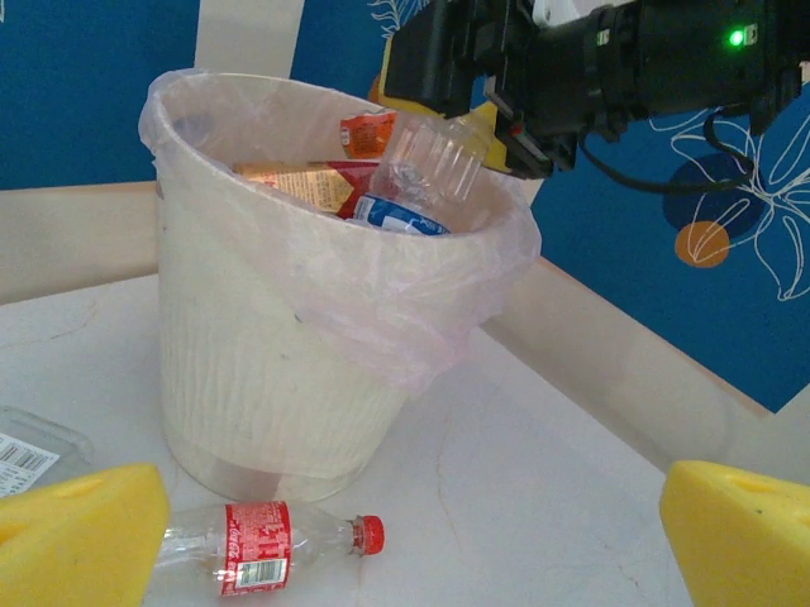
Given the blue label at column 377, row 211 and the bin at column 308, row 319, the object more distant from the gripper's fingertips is the blue label.
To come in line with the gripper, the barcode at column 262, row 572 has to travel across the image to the right.
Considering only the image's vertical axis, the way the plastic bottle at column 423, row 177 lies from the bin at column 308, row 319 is up.
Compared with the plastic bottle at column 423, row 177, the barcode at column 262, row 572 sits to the left in the photo.
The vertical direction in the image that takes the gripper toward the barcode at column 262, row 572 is down.
